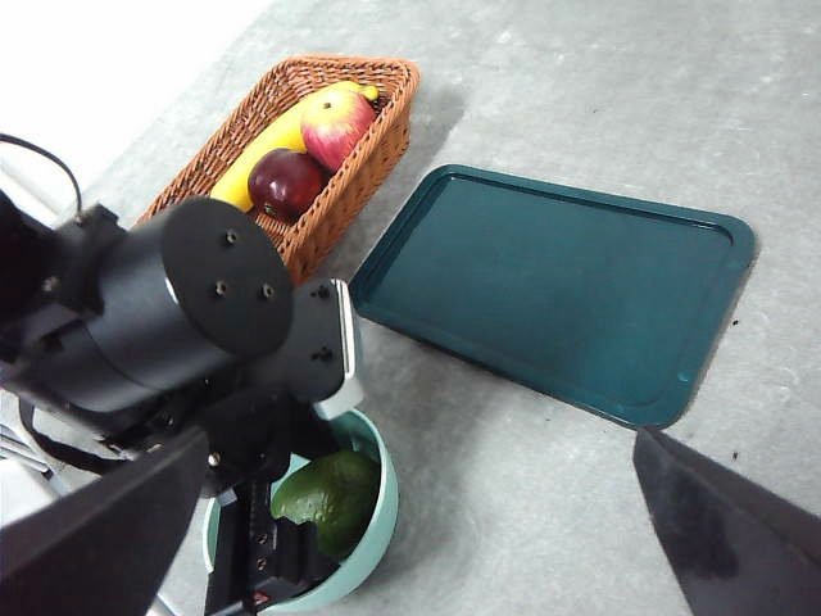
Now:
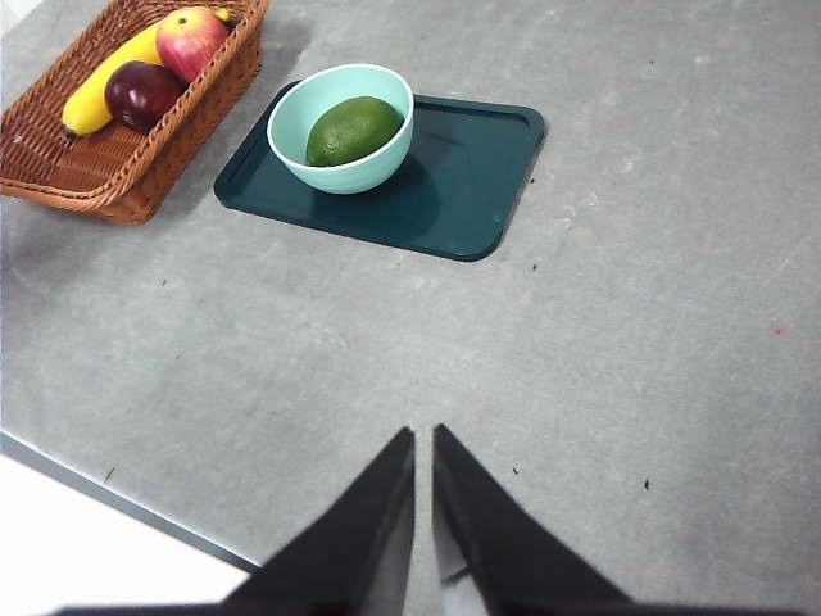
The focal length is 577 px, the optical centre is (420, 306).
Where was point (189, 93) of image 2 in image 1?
[328, 190]
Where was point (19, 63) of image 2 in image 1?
[182, 129]
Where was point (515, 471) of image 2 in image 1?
out of view
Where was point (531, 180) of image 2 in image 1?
[734, 321]
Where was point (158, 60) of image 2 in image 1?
[302, 147]
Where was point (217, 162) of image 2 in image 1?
[354, 257]
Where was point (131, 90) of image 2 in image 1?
[273, 182]
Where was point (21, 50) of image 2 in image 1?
[185, 115]
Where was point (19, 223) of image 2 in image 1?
hidden
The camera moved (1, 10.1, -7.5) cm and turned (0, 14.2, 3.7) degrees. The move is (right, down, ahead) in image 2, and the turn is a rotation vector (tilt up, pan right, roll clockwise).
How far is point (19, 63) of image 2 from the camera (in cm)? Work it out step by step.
In image 1: (182, 129)
Lens distortion: small
Corrected for the turn = (182, 129) rotated by (0, -14.2, -3.7) degrees = (-22, 125)
Shift in y = 125 - 63 = 62 px
Pixels from centre = 125 - 306 = -181 px
Depth = (focal length · move down - pixels from centre · move ahead) / shift = (577 · 10.1 - (-181) · (-7.5)) / 62 = (5827.7 - 1357.5) / 62 = 4470.2 / 62 = 72.1 cm
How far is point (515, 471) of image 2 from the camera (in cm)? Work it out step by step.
In image 1: out of view, so can't triangulate
Depth by eye ≈ 34.9 cm
